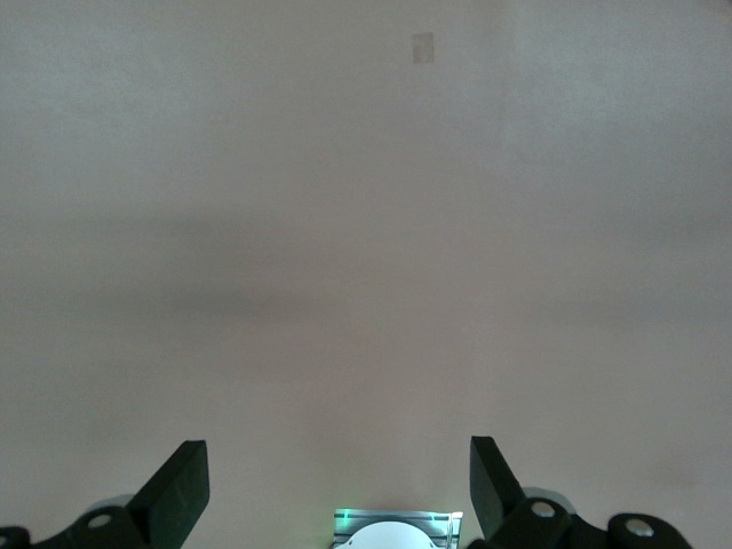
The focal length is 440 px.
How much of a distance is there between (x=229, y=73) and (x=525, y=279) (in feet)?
1.395

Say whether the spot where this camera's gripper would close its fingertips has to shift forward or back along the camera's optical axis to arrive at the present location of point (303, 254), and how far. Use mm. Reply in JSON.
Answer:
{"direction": "forward", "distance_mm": 384}

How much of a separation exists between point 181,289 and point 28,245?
0.195 metres

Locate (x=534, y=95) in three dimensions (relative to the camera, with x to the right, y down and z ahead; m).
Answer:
(0.185, -0.206, 0.494)

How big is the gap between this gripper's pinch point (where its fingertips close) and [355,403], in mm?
460

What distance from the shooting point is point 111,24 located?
1.564ft

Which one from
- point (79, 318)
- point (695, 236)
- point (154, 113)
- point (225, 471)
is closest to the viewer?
point (154, 113)

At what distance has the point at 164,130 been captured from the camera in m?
0.507

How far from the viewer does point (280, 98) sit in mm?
496

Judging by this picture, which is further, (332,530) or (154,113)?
(332,530)

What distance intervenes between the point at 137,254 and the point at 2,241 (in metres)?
0.168

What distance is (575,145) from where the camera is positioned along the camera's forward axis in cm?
50.9

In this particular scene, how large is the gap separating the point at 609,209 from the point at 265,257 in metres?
0.421

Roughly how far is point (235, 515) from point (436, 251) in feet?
1.654

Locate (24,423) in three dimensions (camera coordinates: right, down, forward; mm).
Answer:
(-490, 205, 624)

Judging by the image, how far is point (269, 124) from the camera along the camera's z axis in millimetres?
503

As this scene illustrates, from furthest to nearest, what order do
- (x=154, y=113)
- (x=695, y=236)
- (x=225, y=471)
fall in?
(x=225, y=471) → (x=695, y=236) → (x=154, y=113)

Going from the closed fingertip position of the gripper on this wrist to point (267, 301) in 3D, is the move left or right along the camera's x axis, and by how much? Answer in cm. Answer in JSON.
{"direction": "left", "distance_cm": 12.1}

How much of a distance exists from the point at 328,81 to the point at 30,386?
1.875ft

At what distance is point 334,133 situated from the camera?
0.506 metres

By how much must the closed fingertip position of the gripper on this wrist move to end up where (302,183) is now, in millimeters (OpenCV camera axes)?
(-69, -175, 358)

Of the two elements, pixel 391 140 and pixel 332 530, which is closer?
pixel 391 140

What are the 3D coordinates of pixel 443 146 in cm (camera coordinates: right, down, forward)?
(8.5, -15.3, 51.1)

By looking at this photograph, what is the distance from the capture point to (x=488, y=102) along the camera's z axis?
496 mm

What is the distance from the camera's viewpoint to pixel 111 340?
585 mm

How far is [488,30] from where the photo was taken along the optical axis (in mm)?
475

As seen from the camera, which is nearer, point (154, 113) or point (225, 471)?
point (154, 113)
